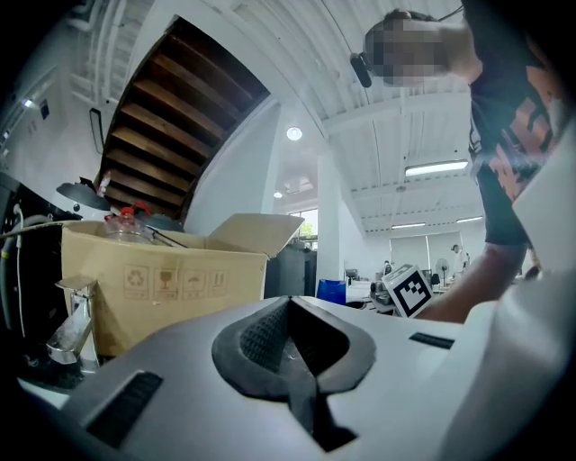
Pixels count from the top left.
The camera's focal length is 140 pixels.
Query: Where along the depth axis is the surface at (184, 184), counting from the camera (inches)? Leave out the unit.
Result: 60.4
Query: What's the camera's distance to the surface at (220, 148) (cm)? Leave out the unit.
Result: 138.5
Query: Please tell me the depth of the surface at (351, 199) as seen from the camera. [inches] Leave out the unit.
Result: 122.2
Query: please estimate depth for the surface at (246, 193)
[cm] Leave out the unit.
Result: 95.4
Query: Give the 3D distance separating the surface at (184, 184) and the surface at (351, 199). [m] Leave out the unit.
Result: 3.341
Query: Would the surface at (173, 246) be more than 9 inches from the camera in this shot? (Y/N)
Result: Y
